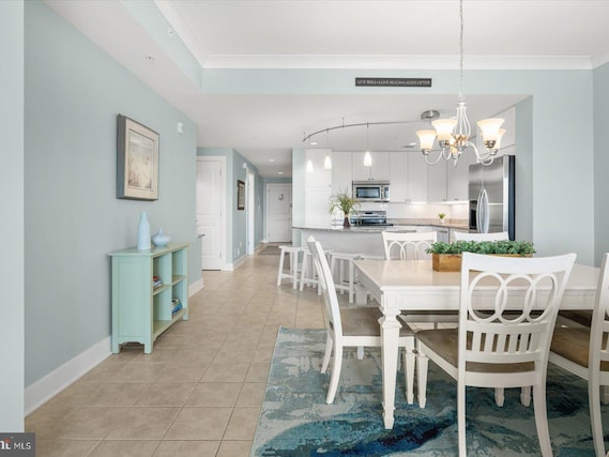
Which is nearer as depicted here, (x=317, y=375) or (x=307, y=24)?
(x=317, y=375)

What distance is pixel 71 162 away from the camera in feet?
7.55

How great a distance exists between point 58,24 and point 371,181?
5.51 m

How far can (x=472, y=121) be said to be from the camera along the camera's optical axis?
4.95 metres

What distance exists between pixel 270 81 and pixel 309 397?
9.71 feet

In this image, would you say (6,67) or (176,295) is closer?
(6,67)

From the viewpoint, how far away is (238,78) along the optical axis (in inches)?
145

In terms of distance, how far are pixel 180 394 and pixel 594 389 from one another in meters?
2.05

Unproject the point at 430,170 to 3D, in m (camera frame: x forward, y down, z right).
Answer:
(7.02, -1.13, 2.46)

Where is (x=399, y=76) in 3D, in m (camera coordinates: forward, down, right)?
(3.63, -1.53, 0.96)

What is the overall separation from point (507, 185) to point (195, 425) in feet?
12.6

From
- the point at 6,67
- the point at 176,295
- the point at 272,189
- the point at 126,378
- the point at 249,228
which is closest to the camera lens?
the point at 6,67

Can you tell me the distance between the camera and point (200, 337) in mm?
3097

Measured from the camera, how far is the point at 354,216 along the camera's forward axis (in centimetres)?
709

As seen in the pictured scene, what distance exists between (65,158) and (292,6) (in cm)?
192

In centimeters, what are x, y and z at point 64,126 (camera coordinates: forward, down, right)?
(223, -63, -149)

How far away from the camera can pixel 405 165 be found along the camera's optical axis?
7096 mm

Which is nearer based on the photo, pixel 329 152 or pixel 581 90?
pixel 581 90

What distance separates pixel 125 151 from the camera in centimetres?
287

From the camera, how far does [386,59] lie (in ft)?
11.8

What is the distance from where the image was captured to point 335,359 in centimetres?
194

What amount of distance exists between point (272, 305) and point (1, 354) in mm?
3057

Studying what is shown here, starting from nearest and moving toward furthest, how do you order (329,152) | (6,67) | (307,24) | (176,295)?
(6,67), (307,24), (176,295), (329,152)
